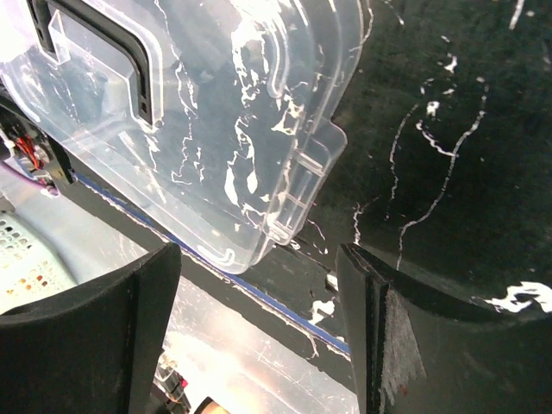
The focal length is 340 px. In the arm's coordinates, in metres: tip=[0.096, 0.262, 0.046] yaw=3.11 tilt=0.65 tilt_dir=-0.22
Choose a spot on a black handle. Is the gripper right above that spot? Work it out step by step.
Black handle: at (84, 15)
Going straight down, the gripper lands at: (298, 207)
Error right in the image ≈ -0.133 m
Error up in the image ≈ 0.066 m
Image right, in the arm's axes = (cos(yaw), sin(yaw)) = (cos(3.11), sin(3.11)) = (-1.000, 0.032)
Image up, in the arm's axes = (-sin(yaw), cos(yaw)) = (-0.032, -1.000)
Move = error right × image right + error up × image up = -0.133 × (-1.000, 0.032) + 0.066 × (-0.032, -1.000) = (0.131, -0.070) m
Goal = tip + move = (0.096, 0.262) + (0.131, -0.070) = (0.227, 0.192) m
Distance to move = √(0.131² + (-0.070)²) = 0.149 m
Lined up (within 0.02 m)? 0.149 ≥ 0.02, so no
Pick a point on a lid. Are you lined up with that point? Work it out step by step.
Lid: at (198, 103)
Going straight down, the gripper lands at: (298, 207)
Error right in the image ≈ -0.059 m
Error up in the image ≈ 0.038 m
Image right, in the arm's axes = (cos(yaw), sin(yaw)) = (cos(3.11), sin(3.11)) = (-1.000, 0.032)
Image up, in the arm's axes = (-sin(yaw), cos(yaw)) = (-0.032, -1.000)
Move = error right × image right + error up × image up = -0.059 × (-1.000, 0.032) + 0.038 × (-0.032, -1.000) = (0.058, -0.040) m
Goal = tip + move = (0.096, 0.262) + (0.058, -0.040) = (0.154, 0.222) m
Distance to move = √(0.058² + (-0.040)²) = 0.070 m
Lined up (within 0.02 m)? 0.070 ≥ 0.02, so no
